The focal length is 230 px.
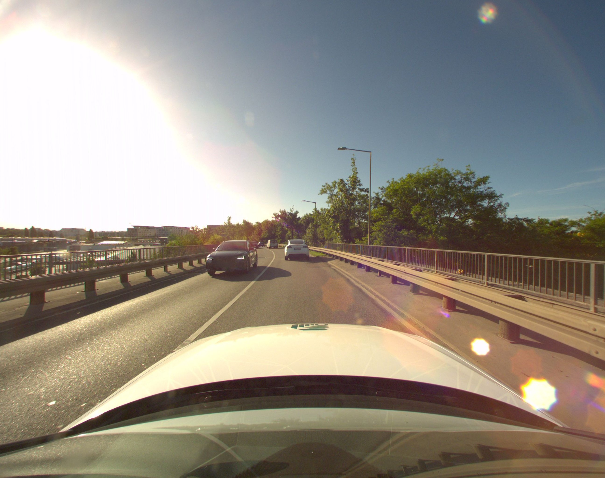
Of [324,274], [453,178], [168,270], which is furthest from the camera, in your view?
[453,178]

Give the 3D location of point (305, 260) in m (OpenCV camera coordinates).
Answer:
(-0.07, 1.68, 16.69)

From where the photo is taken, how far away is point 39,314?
4.81m

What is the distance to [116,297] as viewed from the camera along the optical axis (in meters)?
6.26

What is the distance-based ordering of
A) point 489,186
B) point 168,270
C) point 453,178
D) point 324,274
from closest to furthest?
point 324,274 → point 168,270 → point 489,186 → point 453,178

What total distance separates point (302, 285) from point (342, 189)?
19996 mm

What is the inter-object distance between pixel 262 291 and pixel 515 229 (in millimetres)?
20167

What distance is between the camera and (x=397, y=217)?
59.8 feet

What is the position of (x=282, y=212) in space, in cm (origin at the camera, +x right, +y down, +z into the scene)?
(-513, -523, 4755)

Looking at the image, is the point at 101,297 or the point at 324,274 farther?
the point at 324,274

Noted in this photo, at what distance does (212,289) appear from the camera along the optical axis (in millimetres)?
7237

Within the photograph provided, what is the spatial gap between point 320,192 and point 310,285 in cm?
2494

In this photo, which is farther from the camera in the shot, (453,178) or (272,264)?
(453,178)

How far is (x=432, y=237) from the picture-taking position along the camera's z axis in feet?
52.3

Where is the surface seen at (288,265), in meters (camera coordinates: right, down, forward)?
(-1.09, 1.64, 13.47)

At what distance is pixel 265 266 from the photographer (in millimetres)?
13009

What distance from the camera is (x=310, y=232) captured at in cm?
5293

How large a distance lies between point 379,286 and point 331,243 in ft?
75.5

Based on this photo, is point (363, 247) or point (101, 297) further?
point (363, 247)

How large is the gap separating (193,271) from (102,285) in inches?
169

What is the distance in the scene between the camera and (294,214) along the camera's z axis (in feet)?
154

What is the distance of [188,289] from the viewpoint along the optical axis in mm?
7154

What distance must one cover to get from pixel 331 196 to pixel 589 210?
28.8 metres
